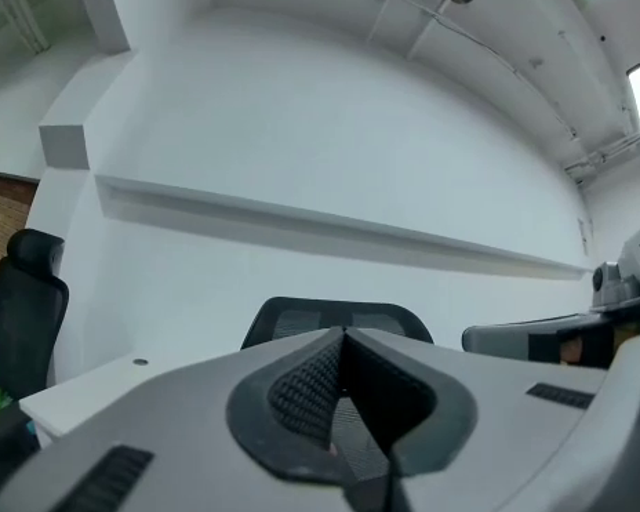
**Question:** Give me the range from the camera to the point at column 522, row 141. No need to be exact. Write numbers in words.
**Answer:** One hundred thirty-two centimetres.

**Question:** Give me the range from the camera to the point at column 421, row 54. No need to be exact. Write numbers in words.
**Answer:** One hundred nine centimetres.

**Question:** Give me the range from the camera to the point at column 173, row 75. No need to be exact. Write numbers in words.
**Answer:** Seventy-four centimetres.

